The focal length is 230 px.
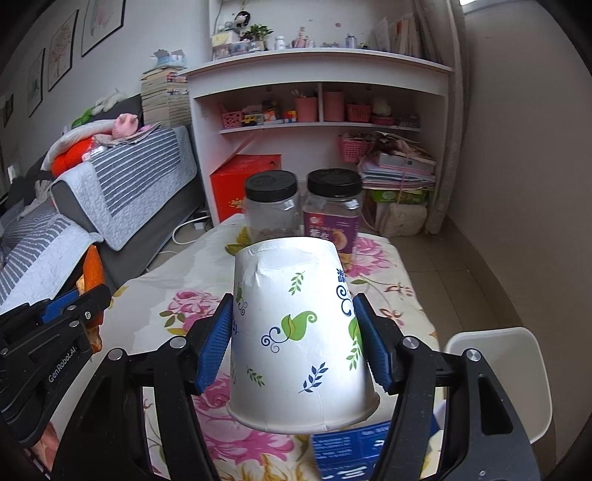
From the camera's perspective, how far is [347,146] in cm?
100.1

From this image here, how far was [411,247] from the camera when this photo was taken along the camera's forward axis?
0.875m

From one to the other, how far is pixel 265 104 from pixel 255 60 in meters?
0.365

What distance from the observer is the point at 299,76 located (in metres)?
0.628

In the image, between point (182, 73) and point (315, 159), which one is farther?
point (315, 159)

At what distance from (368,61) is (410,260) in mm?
763

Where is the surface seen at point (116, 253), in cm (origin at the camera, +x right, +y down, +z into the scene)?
(-64.0, 4.3, 62.5)

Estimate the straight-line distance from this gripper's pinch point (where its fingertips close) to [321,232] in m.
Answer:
0.260

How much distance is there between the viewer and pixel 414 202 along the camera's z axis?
85.5 centimetres

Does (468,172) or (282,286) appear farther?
(468,172)

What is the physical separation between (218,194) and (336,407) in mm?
995

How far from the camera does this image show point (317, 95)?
2.900ft

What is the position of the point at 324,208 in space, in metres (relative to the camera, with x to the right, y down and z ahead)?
(0.045, -0.052, 0.356)

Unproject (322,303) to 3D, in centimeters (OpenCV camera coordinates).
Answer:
(1.1, 2.5, 9.0)

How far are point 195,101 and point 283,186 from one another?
0.689 m

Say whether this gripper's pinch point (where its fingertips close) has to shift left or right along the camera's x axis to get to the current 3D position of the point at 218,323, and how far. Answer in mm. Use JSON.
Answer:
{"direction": "left", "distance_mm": 35}

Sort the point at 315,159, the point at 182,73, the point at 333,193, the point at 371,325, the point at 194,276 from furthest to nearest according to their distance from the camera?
1. the point at 315,159
2. the point at 182,73
3. the point at 194,276
4. the point at 333,193
5. the point at 371,325

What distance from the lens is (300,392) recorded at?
72mm

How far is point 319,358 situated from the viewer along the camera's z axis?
7.8cm

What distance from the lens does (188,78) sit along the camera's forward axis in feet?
2.053

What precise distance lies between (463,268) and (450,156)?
0.446m

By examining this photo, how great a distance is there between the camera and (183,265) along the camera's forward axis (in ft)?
1.564

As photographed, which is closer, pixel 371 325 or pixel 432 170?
pixel 371 325

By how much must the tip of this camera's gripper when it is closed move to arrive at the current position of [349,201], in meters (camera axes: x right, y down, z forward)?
(0.082, -0.099, 0.217)

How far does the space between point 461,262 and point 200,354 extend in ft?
3.295

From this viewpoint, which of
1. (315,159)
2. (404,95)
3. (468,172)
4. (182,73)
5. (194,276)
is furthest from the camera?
(315,159)

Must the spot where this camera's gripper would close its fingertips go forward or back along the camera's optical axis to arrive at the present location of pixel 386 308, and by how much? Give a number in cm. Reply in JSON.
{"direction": "forward", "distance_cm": 20.4}
